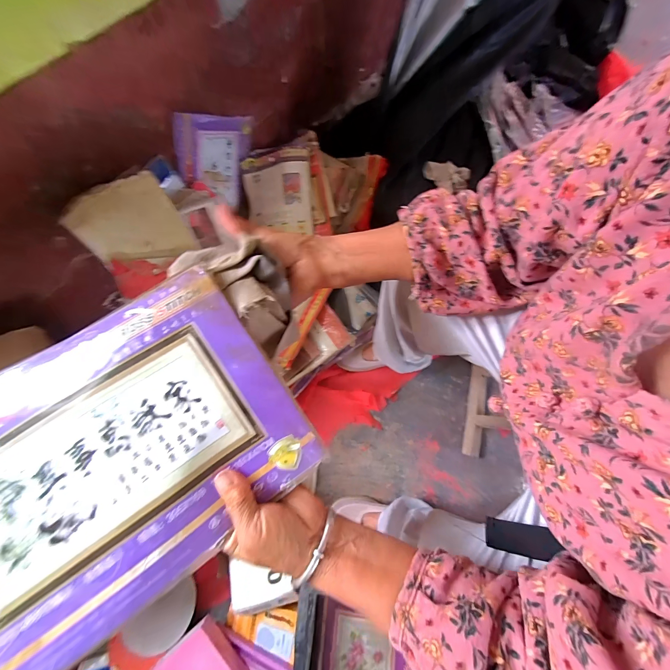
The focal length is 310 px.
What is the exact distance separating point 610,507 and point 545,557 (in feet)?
0.483

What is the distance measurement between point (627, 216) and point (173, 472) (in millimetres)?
346

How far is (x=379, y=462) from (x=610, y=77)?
1.390 meters

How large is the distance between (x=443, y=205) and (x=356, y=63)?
1029 mm

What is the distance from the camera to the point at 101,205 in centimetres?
63.2

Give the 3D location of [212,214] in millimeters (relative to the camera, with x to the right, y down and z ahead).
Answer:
(-290, -286, 722)

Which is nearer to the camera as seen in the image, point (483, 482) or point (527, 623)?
point (527, 623)

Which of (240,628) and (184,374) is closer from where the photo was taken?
(184,374)

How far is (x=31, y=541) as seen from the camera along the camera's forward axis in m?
0.218

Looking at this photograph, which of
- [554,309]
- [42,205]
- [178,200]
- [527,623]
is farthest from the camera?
[178,200]

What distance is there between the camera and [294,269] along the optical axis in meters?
0.318

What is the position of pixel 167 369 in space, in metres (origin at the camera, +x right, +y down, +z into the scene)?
(-0.138, 0.028, 0.252)

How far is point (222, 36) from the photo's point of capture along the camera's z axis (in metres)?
0.646

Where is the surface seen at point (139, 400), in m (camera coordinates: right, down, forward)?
(-0.155, 0.052, 0.242)

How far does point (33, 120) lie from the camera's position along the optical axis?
513 millimetres

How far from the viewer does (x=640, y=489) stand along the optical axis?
0.516 feet

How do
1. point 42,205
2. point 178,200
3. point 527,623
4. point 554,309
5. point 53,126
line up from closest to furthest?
1. point 527,623
2. point 554,309
3. point 53,126
4. point 42,205
5. point 178,200

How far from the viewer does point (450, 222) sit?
0.300 m

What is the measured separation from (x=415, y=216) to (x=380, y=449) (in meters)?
0.577

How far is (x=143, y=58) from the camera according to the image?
1.898 feet

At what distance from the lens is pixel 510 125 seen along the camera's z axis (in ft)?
2.275

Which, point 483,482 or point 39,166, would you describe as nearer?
point 39,166

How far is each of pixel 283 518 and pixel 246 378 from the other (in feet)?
0.374
